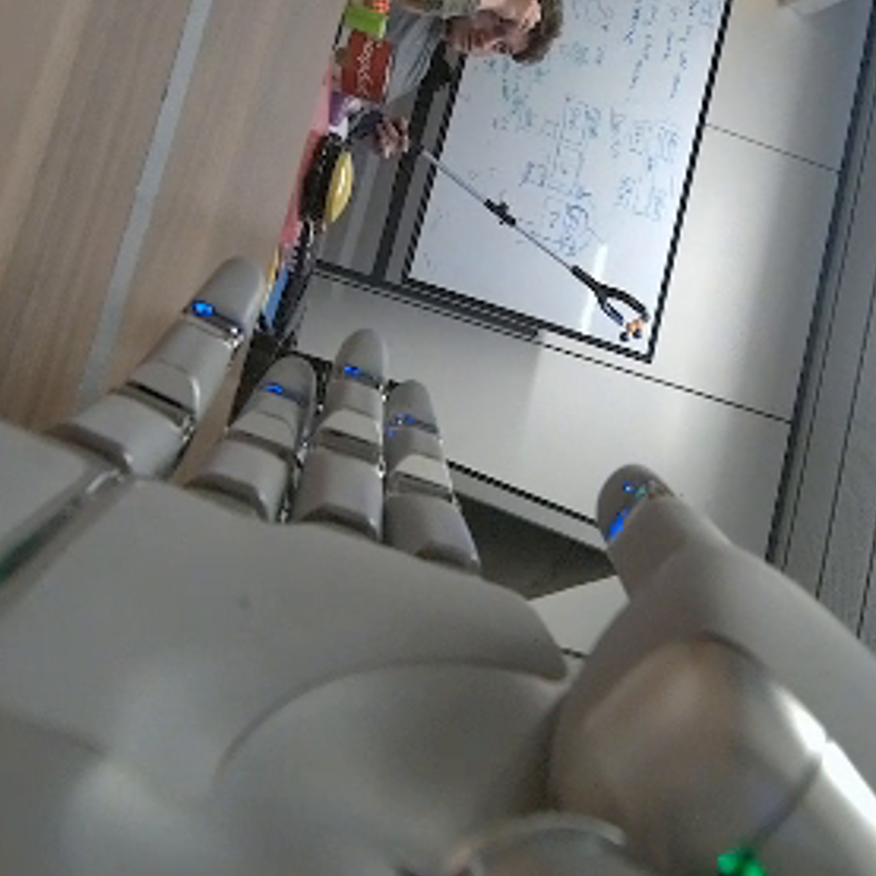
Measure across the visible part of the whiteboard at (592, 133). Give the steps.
Real size ≈ 76.0 cm
Endpoints: (457, 96), (692, 161)
Size in the image = √((692 - 457)² + (161 - 96)²) = 244 px
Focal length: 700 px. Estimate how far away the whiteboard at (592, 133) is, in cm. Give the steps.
Distance from the camera = focal length · real size / size in the image = 700 · 76.0 / 244 = 218.0 cm
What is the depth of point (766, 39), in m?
2.575
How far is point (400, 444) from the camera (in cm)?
15.4
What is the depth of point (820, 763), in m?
0.054
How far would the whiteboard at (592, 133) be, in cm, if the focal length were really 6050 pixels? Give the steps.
Distance from the camera = focal length · real size / size in the image = 6050 · 76.0 / 244 = 1884.4 cm
